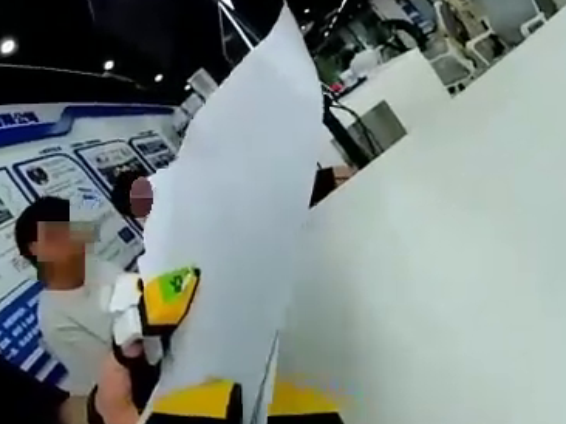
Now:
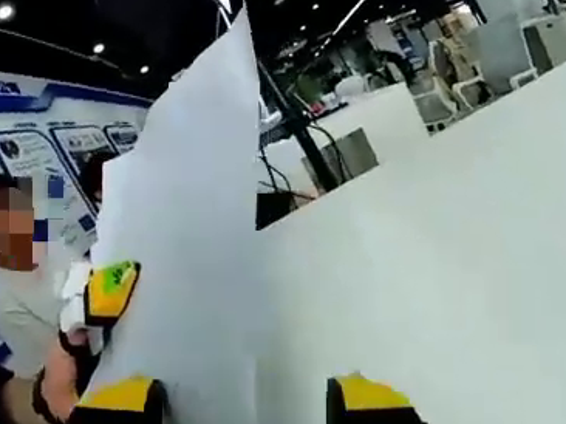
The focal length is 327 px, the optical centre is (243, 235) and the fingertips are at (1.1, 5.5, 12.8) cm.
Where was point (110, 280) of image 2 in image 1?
[168, 288]
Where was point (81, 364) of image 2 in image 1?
[135, 376]
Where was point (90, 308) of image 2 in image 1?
[147, 318]
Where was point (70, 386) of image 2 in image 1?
[126, 399]
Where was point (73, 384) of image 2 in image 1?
[129, 397]
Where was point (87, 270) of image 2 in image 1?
[135, 281]
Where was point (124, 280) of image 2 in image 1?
[185, 287]
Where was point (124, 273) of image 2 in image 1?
[184, 279]
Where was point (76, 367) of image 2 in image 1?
[130, 380]
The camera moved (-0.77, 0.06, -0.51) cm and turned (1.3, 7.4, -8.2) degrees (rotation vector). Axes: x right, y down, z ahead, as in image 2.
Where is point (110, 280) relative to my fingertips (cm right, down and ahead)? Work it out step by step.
In image 1: (168, 288)
Lens distortion: too large to triangulate
Estimated depth ≈ 19.2 cm
Right of the camera ≈ -8.3 cm
Down from the camera ≈ 2.8 cm
From the fingertips = (right, down, depth) − fingertips = (-8.3, 2.8, 19.2) − (1.1, 5.5, 12.8) = (-9.4, -2.7, 6.4) cm
Between the fingers? no
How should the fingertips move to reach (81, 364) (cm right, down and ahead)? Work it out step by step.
In image 1: (135, 376)
Lens distortion: too large to triangulate
Estimated depth ≈ 24.7 cm
Right of the camera ≈ -14.3 cm
Down from the camera ≈ 11.4 cm
From the fingertips = (right, down, depth) − fingertips = (-14.3, 11.4, 24.7) − (1.1, 5.5, 12.8) = (-15.4, 5.9, 11.9) cm
Between the fingers? no
